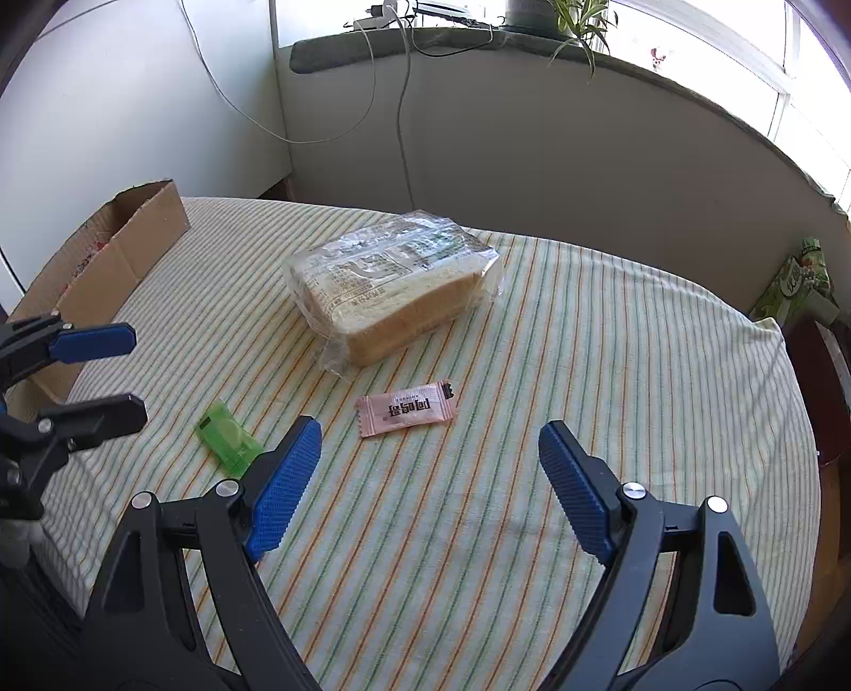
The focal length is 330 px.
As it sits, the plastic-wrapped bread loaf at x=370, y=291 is 3.9cm tall.
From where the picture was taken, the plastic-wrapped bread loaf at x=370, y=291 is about 16.1cm away.
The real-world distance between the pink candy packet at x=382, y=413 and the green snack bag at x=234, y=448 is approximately 8.2cm.
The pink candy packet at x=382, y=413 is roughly 1.8cm across.
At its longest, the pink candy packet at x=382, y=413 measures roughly 4.8cm.
